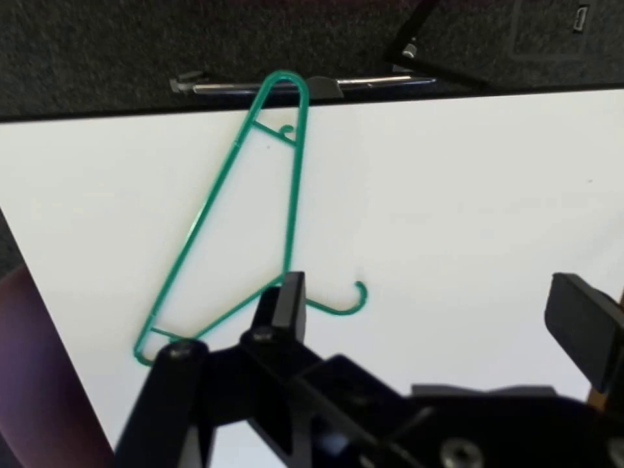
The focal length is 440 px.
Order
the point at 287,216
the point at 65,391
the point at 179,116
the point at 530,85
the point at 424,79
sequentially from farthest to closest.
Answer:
the point at 530,85, the point at 424,79, the point at 65,391, the point at 287,216, the point at 179,116

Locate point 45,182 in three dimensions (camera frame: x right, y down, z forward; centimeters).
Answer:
(-27.2, -5.3, 47.3)

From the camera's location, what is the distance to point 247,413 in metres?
0.12

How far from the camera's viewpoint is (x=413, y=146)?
471mm

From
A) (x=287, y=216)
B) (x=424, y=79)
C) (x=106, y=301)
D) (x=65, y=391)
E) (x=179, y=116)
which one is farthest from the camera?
(x=424, y=79)

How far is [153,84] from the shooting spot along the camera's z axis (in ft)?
3.75

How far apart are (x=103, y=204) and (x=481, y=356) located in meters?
0.53

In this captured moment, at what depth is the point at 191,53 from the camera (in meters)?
1.11

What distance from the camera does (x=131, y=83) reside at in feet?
3.74

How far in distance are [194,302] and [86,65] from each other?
2.785 ft

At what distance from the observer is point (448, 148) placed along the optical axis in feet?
1.55

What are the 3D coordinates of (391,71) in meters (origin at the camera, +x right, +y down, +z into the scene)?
(0.208, -0.421, 1.144)

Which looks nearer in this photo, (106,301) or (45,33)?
(106,301)

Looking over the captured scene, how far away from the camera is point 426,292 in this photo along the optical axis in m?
0.57

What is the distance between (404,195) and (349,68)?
29.34 inches

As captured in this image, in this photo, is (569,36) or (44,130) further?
(569,36)

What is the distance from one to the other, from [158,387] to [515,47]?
4.203 feet

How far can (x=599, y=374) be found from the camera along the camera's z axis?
4.82 inches

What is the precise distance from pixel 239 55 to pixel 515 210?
84.1cm

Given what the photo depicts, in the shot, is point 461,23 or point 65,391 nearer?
point 65,391

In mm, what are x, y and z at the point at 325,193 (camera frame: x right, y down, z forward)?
(16, -45, 493)

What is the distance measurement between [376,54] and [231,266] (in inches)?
32.03

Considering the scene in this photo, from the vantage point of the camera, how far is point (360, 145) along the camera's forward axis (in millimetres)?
467
